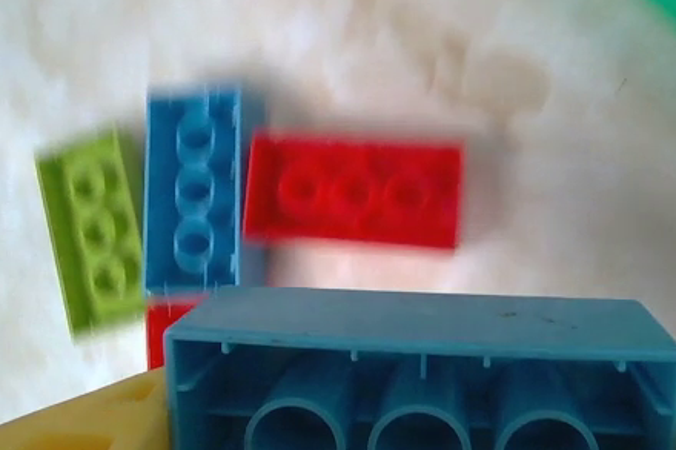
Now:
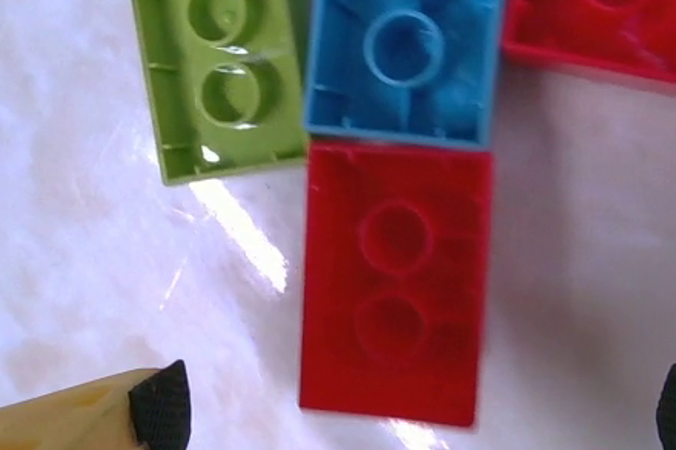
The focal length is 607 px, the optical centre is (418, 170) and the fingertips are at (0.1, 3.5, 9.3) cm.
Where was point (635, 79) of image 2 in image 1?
[320, 239]
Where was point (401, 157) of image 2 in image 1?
[195, 301]
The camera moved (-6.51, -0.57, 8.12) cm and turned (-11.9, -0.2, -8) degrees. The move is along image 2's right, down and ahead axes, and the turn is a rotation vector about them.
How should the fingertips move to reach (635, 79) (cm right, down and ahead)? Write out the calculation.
Same point in image 1: (320, 239)
Lens distortion: small
With the camera's turn undone = (320, 239) rotated by (11.9, 0.2, 8) degrees = (322, 99)
Shift in x = 322 - 635 = -313 px
Pixels from centre = 322 - 418 = -96 px
Depth = (focal length * move right - pixels from centre * move ahead) / shift = (607 * (-6.51) - (-96) * 8.12) / (-313) = (-3951.57 - (-779.52)) / (-313) = -3172.05 / (-313) = 10.1 cm
Right of the camera = (x - centre x) * depth / focal length = (635 - 418) * 10.1 / 607 = 3.6 cm
Down from the camera = (y - centre y) * depth / focal length = (79 - 170) * 10.1 / 607 = -1.5 cm
Offset = (right, down, depth) - fingertips = (3.6, -1.5, 10.1) - (0.1, 3.5, 9.3) = (3.5, -5.0, 0.8) cm
Would closing now pinch that exact spot? no
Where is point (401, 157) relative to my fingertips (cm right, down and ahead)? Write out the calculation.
Same point in image 1: (195, 301)
Lens distortion: small
With the camera's turn undone = (195, 301) rotated by (11.9, 0.2, 8) degrees = (194, 142)
Shift in x = 194 - 401 = -207 px
Pixels from centre = 194 - 418 = -224 px
Depth = (focal length * move right - pixels from centre * move ahead) / shift = (607 * (-6.51) - (-224) * 8.12) / (-207) = (-3951.57 - (-1818.88)) / (-207) = -2132.69 / (-207) = 10.3 cm
Right of the camera = (x - centre x) * depth / focal length = (401 - 418) * 10.3 / 607 = -0.3 cm
Down from the camera = (y - centre y) * depth / focal length = (157 - 170) * 10.3 / 607 = -0.2 cm
Offset = (right, down, depth) - fingertips = (-0.3, -0.2, 10.3) - (0.1, 3.5, 9.3) = (-0.4, -3.7, 1.0) cm
Would closing now pinch that exact spot? no
